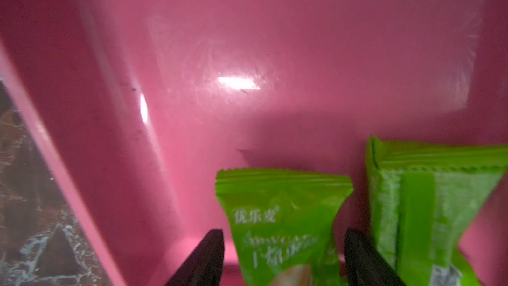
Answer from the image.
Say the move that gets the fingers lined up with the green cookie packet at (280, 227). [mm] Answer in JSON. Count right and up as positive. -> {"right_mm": -2, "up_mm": 18}
